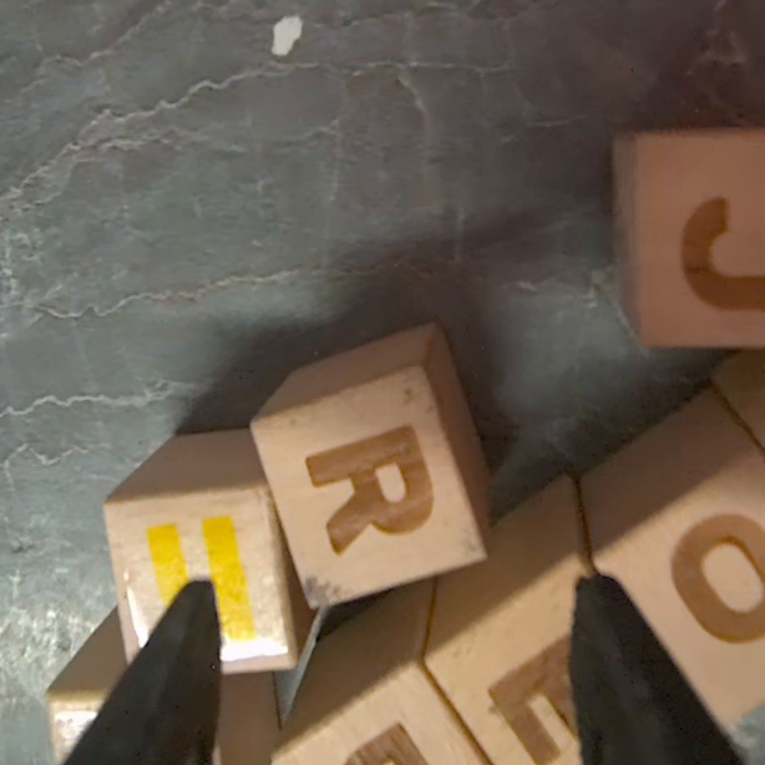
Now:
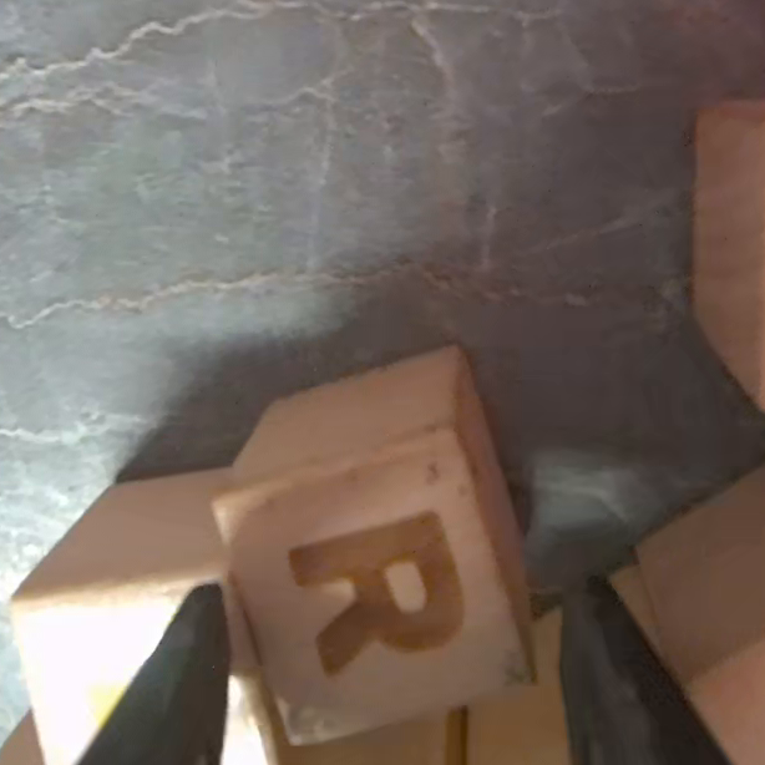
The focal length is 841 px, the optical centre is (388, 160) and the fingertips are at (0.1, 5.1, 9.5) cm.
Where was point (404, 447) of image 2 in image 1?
[388, 379]
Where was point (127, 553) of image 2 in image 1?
[187, 476]
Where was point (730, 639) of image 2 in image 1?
[630, 520]
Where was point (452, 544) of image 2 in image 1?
[422, 449]
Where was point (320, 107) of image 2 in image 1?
[331, 141]
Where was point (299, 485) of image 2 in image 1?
[313, 409]
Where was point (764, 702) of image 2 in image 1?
[654, 564]
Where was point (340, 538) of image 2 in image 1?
[342, 448]
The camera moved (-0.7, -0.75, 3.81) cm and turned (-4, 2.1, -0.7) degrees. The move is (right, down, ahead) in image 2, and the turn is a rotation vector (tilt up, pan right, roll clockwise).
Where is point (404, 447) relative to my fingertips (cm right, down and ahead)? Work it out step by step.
Match in image 1: (388, 379)
Lens distortion: small
Corrected for the turn = (388, 379) rotated by (4, -2.1, 0.7) degrees = (355, 317)
Disparity in y = 317 - 447 = -130 px
Pixels from centre = 317 - 160 = 157 px
Depth = (focal length * move down - pixels from centre * move ahead) / disparity = (841 * (-0.75) - 157 * 3.81) / (-130) = (-630.75 - 598.17) / (-130) = -1228.92 / (-130) = 9.5 cm
Right of the camera ≈ 0.2 cm
Down from the camera ≈ 3.0 cm
Offset = (right, down, depth) - fingertips = (0.2, 3.0, 9.5) - (0.1, 5.1, 9.5) = (0.1, -2.1, 0.0) cm
Between the fingers? no
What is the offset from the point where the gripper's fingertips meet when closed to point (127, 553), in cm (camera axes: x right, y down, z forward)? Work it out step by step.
Match in image 1: (187, 476)
Lens distortion: small
Corrected for the turn = (187, 476) rotated by (4, -2.1, 0.7) degrees = (156, 411)
Disparity in y = 411 - 553 = -142 px
Pixels from centre = 411 - 160 = 251 px
Depth = (focal length * move down - pixels from centre * move ahead) / disparity = (841 * (-0.75) - 251 * 3.81) / (-142) = (-630.75 - 956.31) / (-142) = -1587.06 / (-142) = 11.2 cm
Right of the camera ≈ -3.5 cm
Down from the camera ≈ 4.9 cm
Offset = (right, down, depth) - fingertips = (-3.5, 4.9, 11.2) - (0.1, 5.1, 9.5) = (-3.6, -0.2, 1.7) cm
Between the fingers? no
